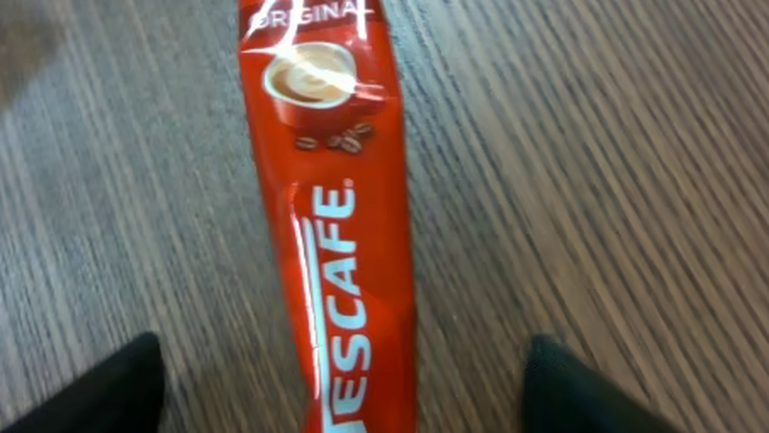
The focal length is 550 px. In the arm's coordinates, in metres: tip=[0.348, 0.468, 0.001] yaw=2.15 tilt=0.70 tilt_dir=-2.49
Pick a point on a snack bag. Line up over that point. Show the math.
Snack bag: pixel (318, 60)
Spot straight below the gripper: (343, 360)
Error right in the picture ≈ -0.006 m
Error up in the picture ≈ 0.057 m
Picture right, in the arm's axes = (cos(yaw), sin(yaw)) = (cos(2.15), sin(2.15)) = (-0.547, 0.837)
Picture up, in the arm's axes = (-sin(yaw), cos(yaw)) = (-0.837, -0.547)
Move = error right × picture right + error up × picture up = -0.006 × (-0.547, 0.837) + 0.057 × (-0.837, -0.547) = (-0.044, -0.036) m
Target = tip + move = (0.348, 0.468) + (-0.044, -0.036) = (0.304, 0.432) m
Distance to move = √((-0.044)² + (-0.036)²) = 0.057 m
Lined up to begin with (within 0.02 m)? 0.057 ≥ 0.02, so no
